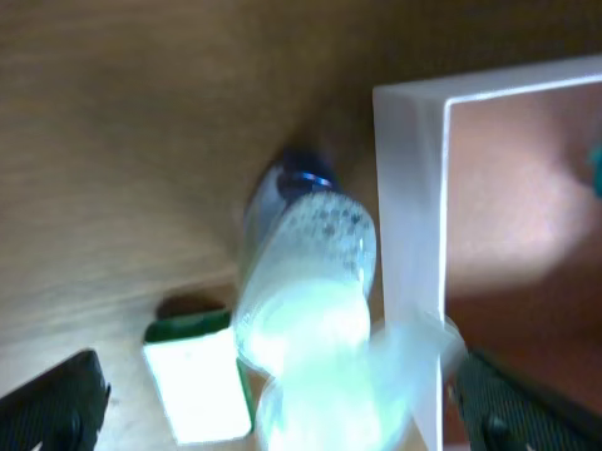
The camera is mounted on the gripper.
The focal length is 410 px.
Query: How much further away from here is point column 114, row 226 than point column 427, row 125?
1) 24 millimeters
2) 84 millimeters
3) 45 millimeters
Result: 2)
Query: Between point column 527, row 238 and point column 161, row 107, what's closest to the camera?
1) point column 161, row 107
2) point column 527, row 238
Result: 1)
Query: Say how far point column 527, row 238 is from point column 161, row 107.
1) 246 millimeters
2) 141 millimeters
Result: 1)
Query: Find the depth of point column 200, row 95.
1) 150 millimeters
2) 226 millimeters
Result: 2)
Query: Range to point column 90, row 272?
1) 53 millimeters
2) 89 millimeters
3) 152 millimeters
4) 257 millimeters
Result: 4)
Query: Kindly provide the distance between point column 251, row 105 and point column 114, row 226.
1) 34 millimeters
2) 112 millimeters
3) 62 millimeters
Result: 2)
